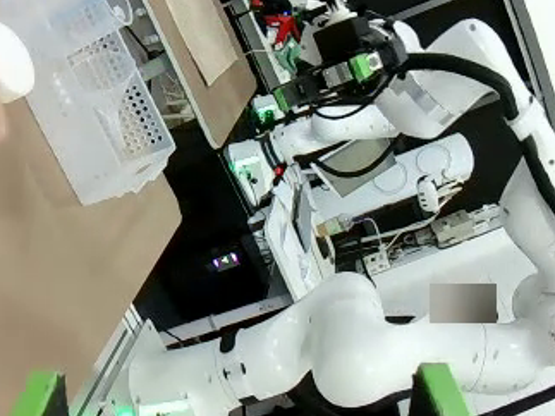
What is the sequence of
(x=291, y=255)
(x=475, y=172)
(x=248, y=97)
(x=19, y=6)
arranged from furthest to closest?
(x=475, y=172), (x=248, y=97), (x=291, y=255), (x=19, y=6)

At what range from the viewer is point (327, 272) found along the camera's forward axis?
2673 millimetres

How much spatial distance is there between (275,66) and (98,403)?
3395 millimetres

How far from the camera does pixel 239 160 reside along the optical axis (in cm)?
202.0

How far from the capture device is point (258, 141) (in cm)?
199.0

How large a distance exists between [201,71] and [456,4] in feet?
11.52

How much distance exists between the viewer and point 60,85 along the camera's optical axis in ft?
2.18

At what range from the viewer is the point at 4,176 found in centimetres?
58.8

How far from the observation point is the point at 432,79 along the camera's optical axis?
0.77 metres

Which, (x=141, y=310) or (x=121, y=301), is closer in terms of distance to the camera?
(x=121, y=301)

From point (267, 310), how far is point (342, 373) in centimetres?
135.2

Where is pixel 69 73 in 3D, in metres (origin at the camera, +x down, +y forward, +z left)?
(-0.152, 0.660, 0.232)

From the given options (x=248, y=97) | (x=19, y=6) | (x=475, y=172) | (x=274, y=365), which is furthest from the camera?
(x=475, y=172)

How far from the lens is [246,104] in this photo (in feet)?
8.05

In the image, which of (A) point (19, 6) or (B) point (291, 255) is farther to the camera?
(B) point (291, 255)

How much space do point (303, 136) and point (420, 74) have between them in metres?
1.19

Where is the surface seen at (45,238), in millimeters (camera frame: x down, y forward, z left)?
(32, 620, 243)

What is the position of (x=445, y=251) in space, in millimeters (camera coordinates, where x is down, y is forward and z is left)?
(358, 4987, -1389)

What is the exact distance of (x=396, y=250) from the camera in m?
5.31

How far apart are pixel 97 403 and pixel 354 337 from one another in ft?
1.22

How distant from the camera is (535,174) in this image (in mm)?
765

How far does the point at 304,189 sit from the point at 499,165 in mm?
2997

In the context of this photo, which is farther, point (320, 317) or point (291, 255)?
point (291, 255)
